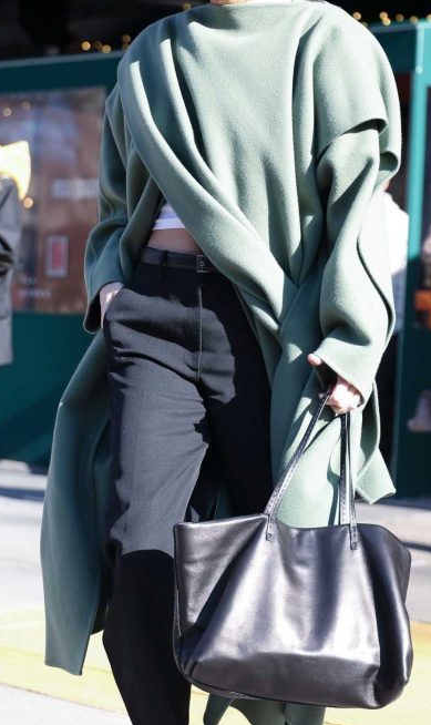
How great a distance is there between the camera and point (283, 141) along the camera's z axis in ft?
10.0

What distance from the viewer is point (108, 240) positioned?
3.36 metres

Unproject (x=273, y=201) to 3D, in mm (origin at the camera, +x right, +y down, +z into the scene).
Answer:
(110, -307, 3090)

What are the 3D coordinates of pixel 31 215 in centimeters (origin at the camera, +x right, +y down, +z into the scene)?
(-124, -99, 1092)

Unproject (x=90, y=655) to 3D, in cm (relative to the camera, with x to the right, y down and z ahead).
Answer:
(-39, 91, 506)

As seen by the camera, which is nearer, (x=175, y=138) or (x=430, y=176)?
(x=175, y=138)

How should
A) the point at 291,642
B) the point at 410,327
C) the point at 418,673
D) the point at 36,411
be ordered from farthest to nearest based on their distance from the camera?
the point at 36,411
the point at 410,327
the point at 418,673
the point at 291,642

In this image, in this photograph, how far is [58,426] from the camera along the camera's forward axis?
3304mm

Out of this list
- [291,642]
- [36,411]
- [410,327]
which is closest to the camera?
[291,642]

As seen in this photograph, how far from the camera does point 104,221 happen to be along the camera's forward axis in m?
3.36

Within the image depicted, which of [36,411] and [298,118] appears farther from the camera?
[36,411]

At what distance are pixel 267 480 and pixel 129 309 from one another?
0.42 meters

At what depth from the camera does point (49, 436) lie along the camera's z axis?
1067 cm

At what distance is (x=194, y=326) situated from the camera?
3.10m

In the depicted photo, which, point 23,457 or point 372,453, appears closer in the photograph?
point 372,453

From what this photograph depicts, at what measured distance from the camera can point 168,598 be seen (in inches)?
120

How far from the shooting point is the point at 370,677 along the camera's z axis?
2840mm

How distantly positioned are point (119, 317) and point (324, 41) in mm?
655

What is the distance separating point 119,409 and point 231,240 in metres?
0.39

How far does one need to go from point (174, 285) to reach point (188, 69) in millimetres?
418

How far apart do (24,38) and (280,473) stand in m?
9.88

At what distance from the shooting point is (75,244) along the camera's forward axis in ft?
35.2

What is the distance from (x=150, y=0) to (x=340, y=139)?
8111 mm
